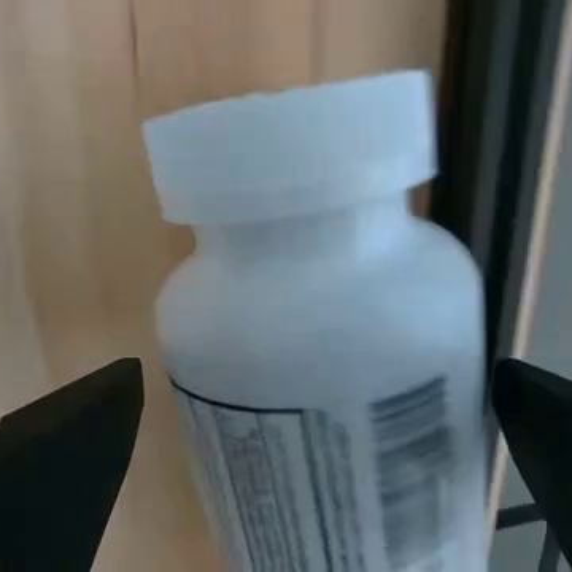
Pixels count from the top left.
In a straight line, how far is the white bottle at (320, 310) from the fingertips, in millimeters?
27
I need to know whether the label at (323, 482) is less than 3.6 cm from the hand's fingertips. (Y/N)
Y.
